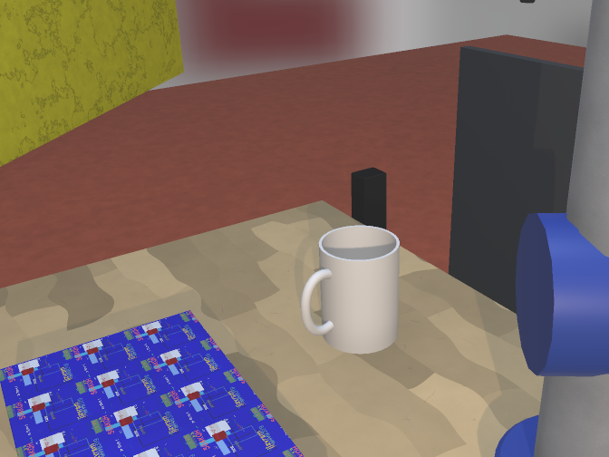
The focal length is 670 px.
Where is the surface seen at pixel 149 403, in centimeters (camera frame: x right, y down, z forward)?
(-13.2, 14.9, 57.2)

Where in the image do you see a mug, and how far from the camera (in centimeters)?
(356, 289), 66.8 centimeters

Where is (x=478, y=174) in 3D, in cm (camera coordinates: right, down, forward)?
(31.1, -9.7, 118.0)

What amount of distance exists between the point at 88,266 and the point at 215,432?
1.481 feet

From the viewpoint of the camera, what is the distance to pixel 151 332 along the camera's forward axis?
2.202ft

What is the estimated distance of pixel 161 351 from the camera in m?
0.641

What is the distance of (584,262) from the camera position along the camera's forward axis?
38.3cm

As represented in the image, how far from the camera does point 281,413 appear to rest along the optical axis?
2.047 feet

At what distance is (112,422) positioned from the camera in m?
0.554

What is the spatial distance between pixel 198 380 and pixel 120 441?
0.291 ft

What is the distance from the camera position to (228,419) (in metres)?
0.549

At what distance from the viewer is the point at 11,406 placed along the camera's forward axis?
1.898 ft

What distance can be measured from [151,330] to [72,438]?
15.3 centimetres

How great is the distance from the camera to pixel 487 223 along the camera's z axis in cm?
119.2

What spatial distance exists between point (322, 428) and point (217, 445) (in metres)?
0.117
